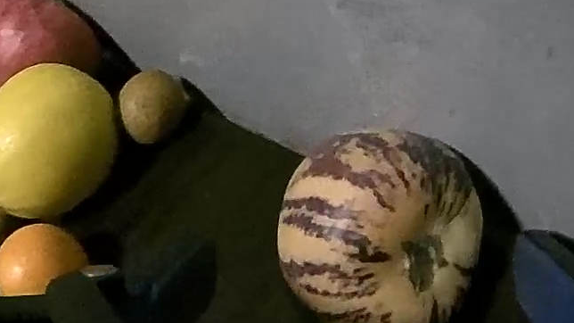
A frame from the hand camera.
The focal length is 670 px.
If the robot picked up the small brown round fruit located at (155,101), which horizontal direction would it need to carry it to reach the yellow-green round fruit located at (45,142)?
A. right B. left
=> B.
Is the small brown round fruit located at (155,101) slimmer than 1.2 cm?
A. No B. Yes
=> A.
